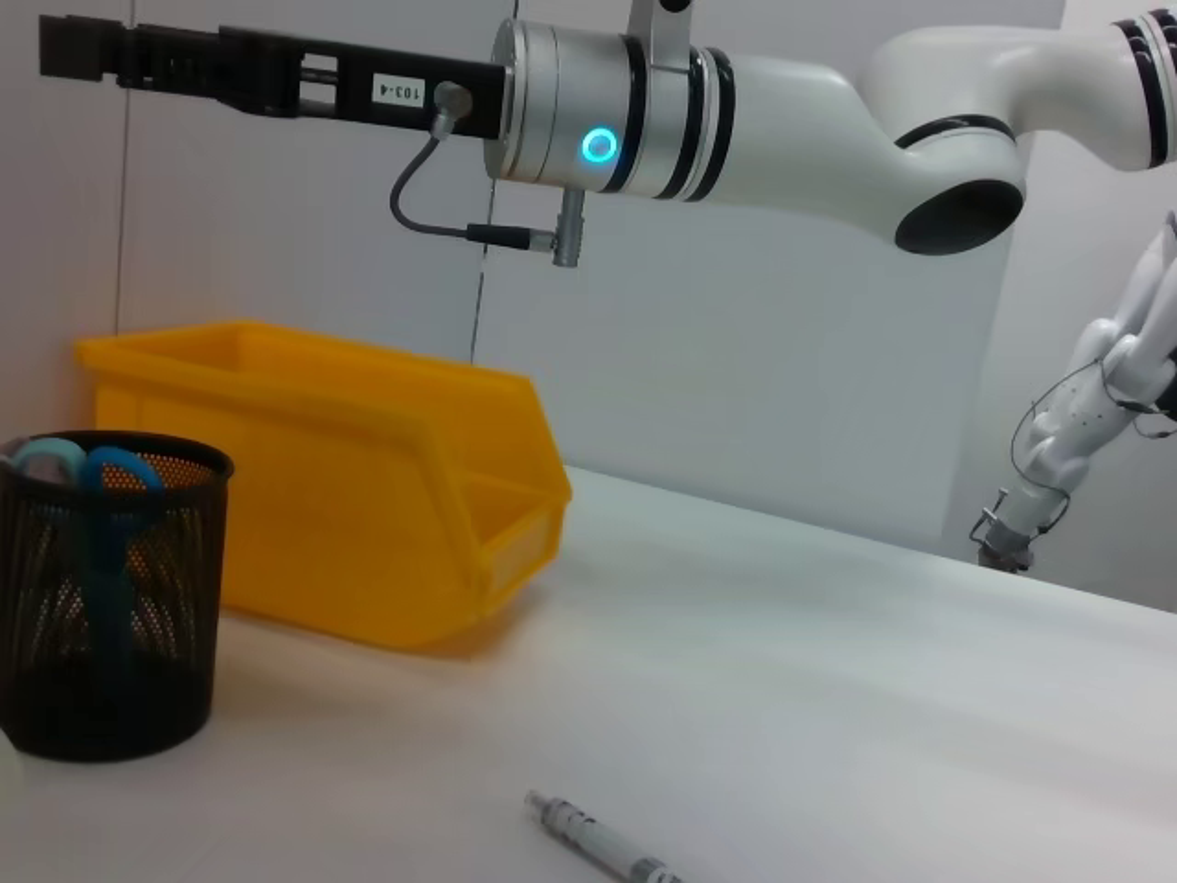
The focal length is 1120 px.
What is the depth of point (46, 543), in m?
0.39
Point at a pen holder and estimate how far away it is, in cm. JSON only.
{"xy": [113, 569], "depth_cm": 39.2}
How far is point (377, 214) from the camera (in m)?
0.78
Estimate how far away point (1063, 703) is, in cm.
59.7
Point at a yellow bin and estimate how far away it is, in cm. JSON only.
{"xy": [398, 497], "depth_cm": 50.7}
